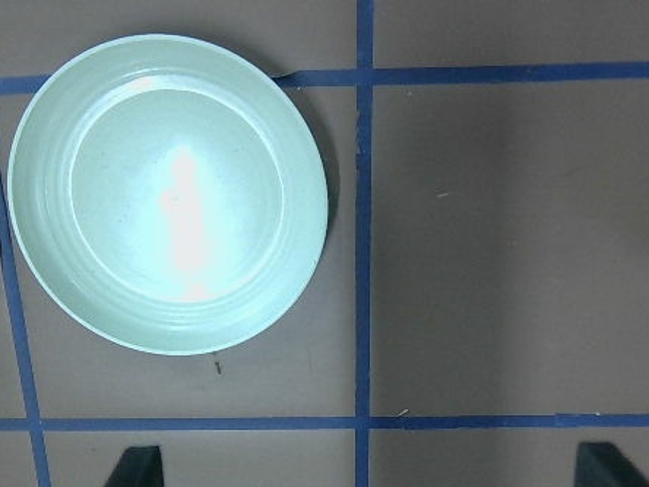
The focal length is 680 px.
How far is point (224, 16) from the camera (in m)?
0.407
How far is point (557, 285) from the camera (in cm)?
45.5
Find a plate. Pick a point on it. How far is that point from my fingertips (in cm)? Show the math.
Where the fingertips would meet: at (367, 456), depth: about 15.9 cm
Plate: at (168, 183), depth: about 43.3 cm
Forward = object depth - fingertip depth = 43.3 - 15.9 = 27.4 cm
Right of the fingertips: about -10.6 cm
Down from the fingertips: about -10.6 cm
Straight-line distance = sqrt(forward^2 + right^2 + down^2) = sqrt(27.4^2 + (-10.6)^2 + (-10.6)^2) = 31.2 cm
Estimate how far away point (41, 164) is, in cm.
42.1
